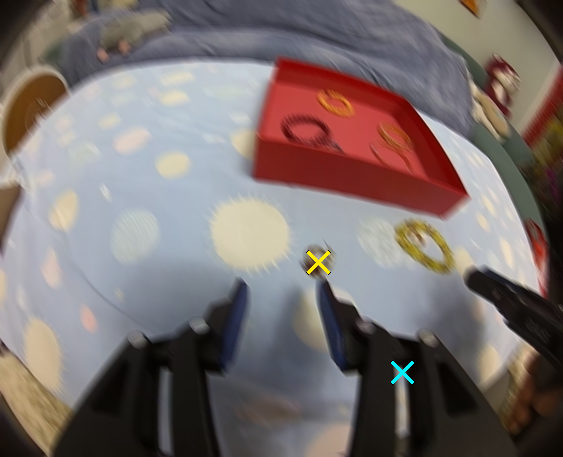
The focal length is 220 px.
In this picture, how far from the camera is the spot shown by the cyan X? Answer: around 5.0 in
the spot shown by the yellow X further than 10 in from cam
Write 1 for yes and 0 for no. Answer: 0
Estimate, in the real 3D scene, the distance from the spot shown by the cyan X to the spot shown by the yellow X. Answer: around 4.7 in
